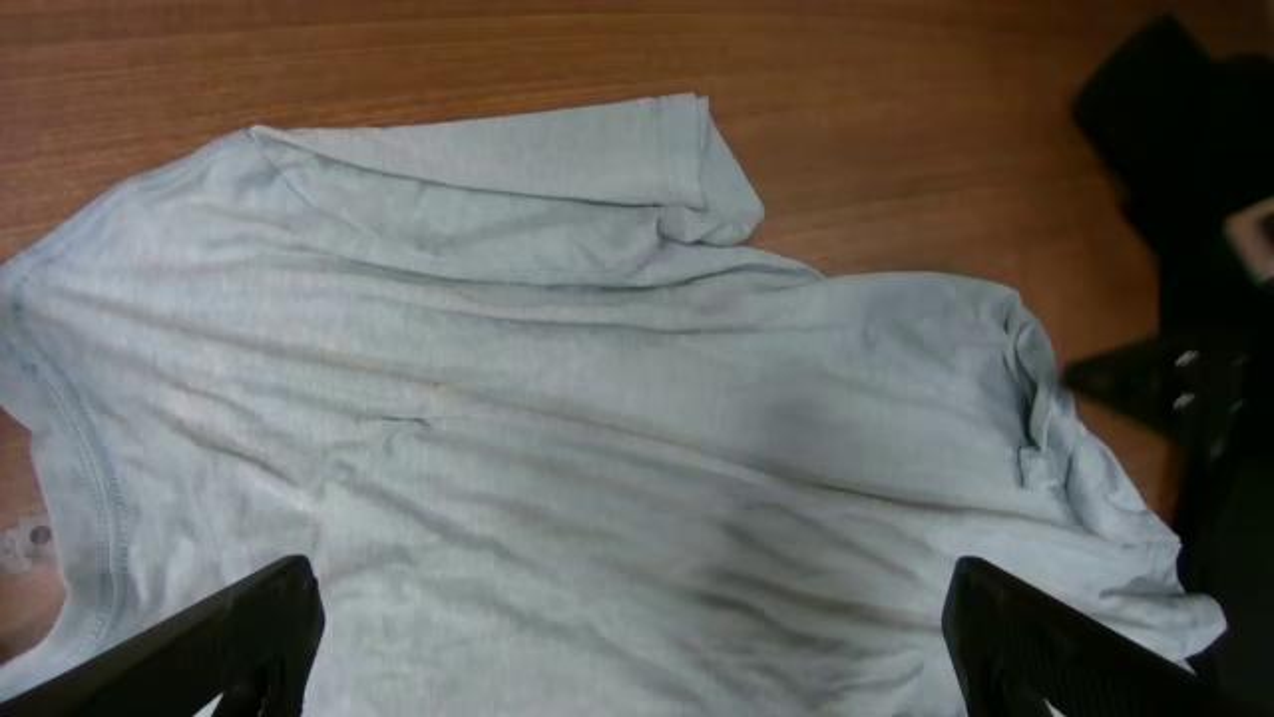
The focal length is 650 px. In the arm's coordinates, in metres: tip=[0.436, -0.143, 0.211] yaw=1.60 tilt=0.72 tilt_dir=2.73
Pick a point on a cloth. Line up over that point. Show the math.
Cloth: at (419, 355)
Going straight down, the gripper lands at: (465, 510)
Error right in the image: about -0.025 m
Error up in the image: about 0.071 m
Image right, in the arm's axes = (cos(yaw), sin(yaw)) = (cos(1.60), sin(1.60)) = (-0.029, 1.000)
Image up, in the arm's axes = (-sin(yaw), cos(yaw)) = (-1.000, -0.029)
Move = error right * image right + error up * image up = -0.025 * (-0.029, 1.000) + 0.071 * (-1.000, -0.029) = (-0.070, -0.027) m
Goal = tip + move = (0.436, -0.143) + (-0.070, -0.027) = (0.366, -0.170) m
Length of the move = sqrt((-0.070)^2 + (-0.027)^2) = 0.075 m
Already lined up (within 0.02 m)? 0.075 >= 0.02, so no
